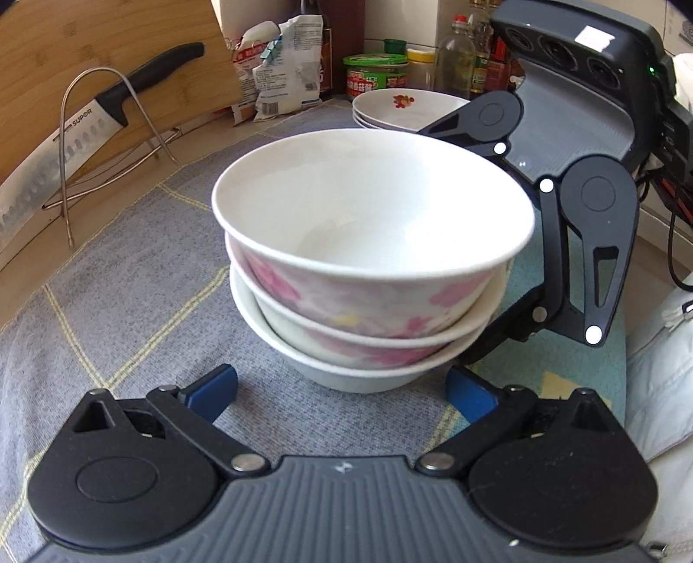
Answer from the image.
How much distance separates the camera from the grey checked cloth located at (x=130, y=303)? 0.18 meters
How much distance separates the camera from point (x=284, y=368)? 0.15 meters
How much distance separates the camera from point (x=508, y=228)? 0.10 meters
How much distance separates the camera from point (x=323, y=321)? 0.09 meters
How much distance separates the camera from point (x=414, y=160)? 0.14 meters
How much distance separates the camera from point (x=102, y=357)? 0.15 meters
